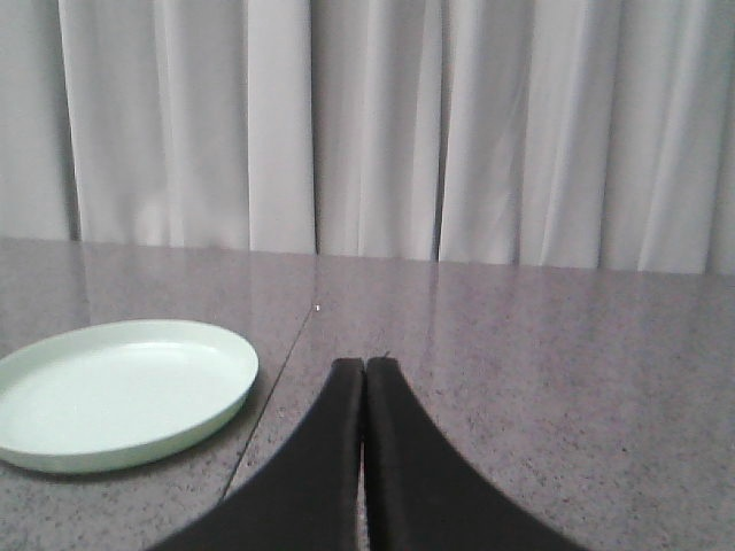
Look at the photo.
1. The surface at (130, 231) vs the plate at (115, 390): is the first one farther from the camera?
yes
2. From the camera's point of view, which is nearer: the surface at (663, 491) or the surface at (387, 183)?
the surface at (663, 491)
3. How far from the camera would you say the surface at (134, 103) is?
764 mm
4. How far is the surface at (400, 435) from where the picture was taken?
84 mm
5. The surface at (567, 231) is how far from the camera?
756 mm
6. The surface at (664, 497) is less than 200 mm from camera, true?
no
